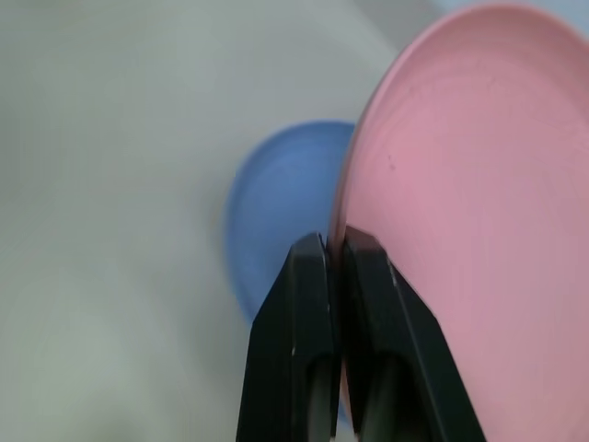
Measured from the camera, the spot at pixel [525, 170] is 15 cm away.
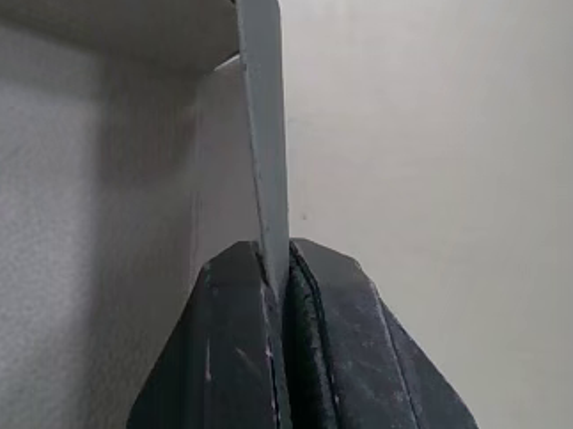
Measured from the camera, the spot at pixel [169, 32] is 13 cm away.
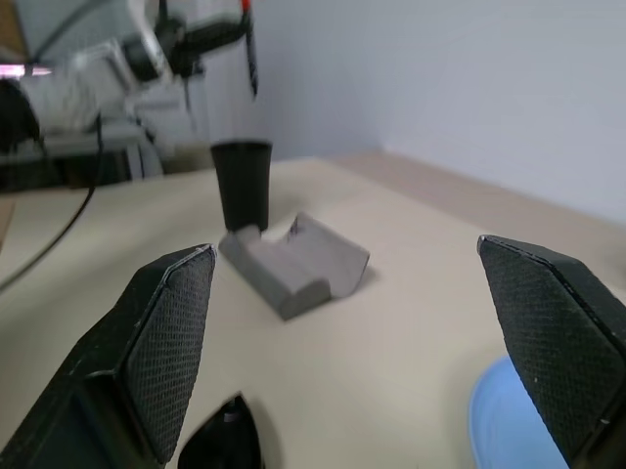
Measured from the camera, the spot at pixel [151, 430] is 6 cm away.
